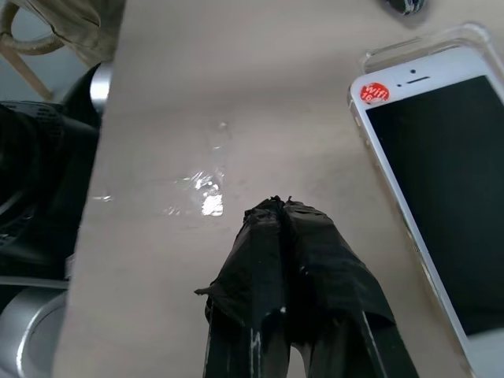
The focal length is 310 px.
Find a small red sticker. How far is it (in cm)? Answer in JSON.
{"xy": [375, 92], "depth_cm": 14.0}
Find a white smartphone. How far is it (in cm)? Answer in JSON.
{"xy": [439, 102], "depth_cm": 13.3}
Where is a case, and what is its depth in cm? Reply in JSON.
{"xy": [471, 35], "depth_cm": 14.0}
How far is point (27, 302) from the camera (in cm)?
23.0
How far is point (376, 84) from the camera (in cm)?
14.1
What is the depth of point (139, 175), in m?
0.153
